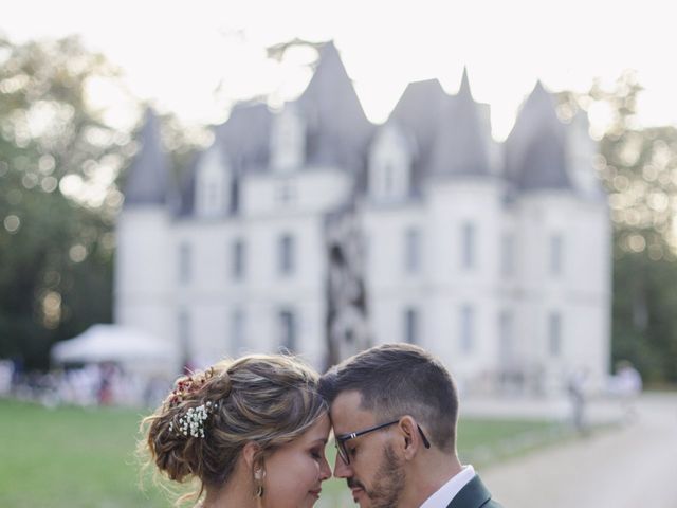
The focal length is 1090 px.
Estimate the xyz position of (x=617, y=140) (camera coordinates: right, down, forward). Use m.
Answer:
(13.16, -5.37, 51.38)

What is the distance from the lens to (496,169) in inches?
1716

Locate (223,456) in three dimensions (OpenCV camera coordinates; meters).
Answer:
(-0.36, 0.64, 3.45)

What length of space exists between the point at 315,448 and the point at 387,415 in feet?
1.30

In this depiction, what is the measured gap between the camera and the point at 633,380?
100 ft

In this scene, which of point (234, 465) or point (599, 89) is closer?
point (234, 465)

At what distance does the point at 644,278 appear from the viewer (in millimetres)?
53281

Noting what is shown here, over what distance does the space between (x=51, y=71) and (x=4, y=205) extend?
393 inches

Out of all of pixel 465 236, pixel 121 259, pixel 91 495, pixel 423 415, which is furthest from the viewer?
pixel 121 259

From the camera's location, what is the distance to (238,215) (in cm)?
4797

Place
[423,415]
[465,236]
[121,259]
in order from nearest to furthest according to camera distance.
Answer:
[423,415], [465,236], [121,259]

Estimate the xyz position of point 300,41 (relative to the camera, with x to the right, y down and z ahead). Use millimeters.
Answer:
(-525, -2967, 15219)

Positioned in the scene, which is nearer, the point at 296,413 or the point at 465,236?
the point at 296,413

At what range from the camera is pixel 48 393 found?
3662cm

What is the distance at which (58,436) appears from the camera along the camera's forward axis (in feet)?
72.1

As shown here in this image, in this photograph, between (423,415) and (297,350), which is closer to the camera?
(423,415)

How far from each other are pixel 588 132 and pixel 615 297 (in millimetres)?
12823

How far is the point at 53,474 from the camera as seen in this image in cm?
1515

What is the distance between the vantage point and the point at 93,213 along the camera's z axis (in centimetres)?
5219

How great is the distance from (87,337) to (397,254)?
12.9m

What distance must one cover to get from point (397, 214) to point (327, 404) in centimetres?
3954

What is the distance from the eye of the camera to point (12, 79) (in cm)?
4797

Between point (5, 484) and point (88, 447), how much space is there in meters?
5.57
